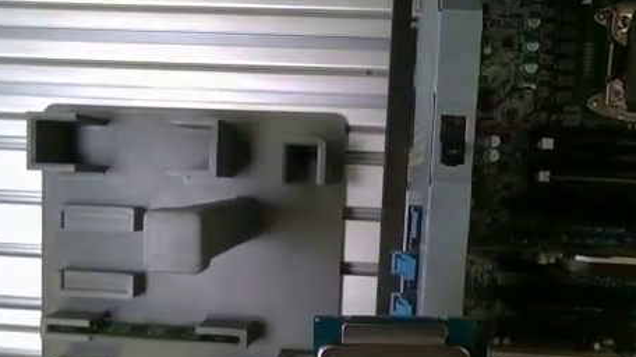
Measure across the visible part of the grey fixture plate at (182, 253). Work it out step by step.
Real size ≈ 21.6 cm
Edges: (44, 249), (341, 257)
Size in pixels = √((341 - 44)² + (257 - 249)²) = 297 px
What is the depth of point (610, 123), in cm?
35.7
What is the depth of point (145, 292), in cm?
39.8
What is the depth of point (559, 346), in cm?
36.5
